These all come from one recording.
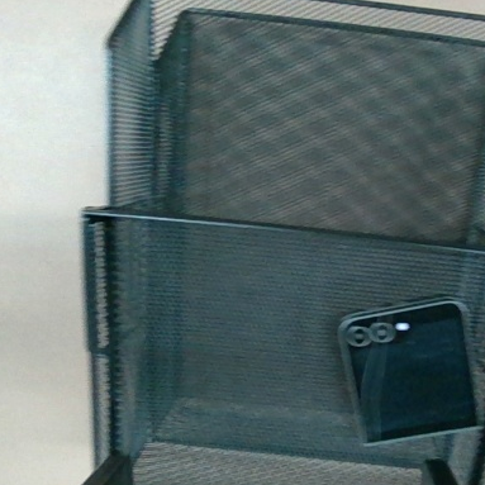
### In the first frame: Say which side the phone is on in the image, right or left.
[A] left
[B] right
B

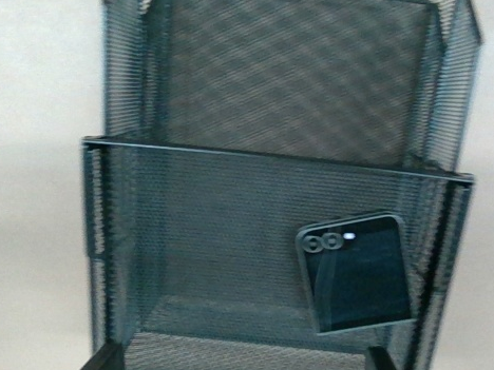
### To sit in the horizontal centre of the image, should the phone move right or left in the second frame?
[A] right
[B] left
B

